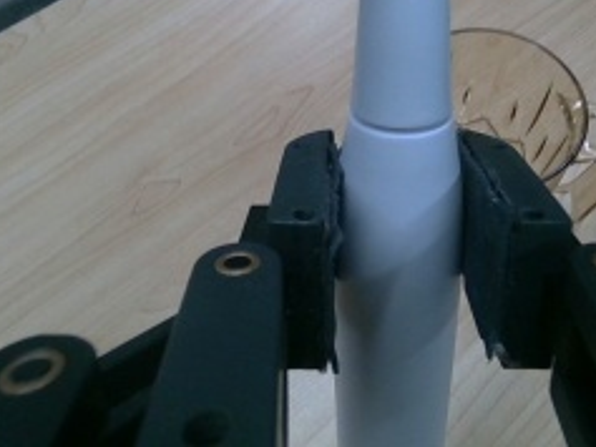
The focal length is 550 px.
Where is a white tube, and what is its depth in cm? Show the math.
Pixel: (396, 290)
Edge pixels: (343, 145), (456, 145)
Apparent size = 456 - 343 = 113 px
Actual size ~ 1.8 cm
Distance = focal length * actual size / apparent size = 550 * 1.8 / 113 = 8.8 cm
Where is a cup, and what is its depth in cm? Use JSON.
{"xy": [577, 139], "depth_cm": 20.7}
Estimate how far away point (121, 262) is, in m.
0.292
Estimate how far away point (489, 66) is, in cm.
24.9
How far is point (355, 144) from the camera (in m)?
0.088
